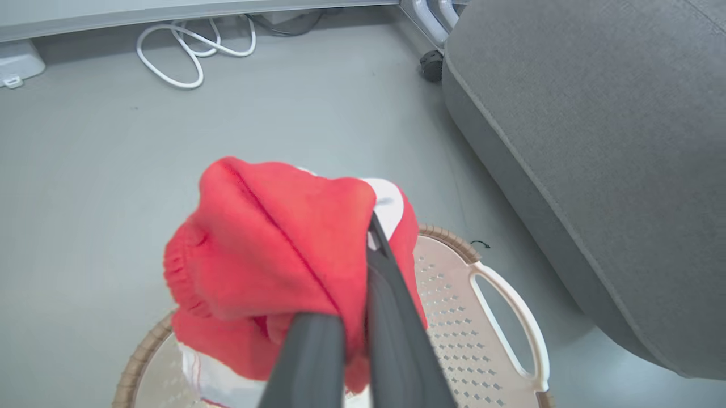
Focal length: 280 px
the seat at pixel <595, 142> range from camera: 29.4 cm
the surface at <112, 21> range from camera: 37.7 cm
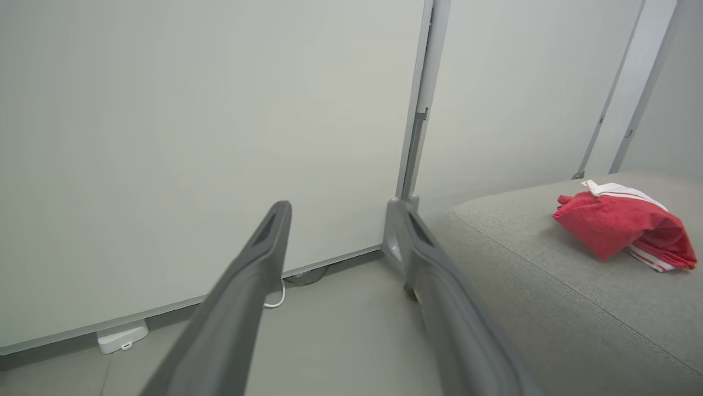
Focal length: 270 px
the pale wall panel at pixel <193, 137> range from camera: 49.1 cm
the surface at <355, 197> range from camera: 73.2 cm
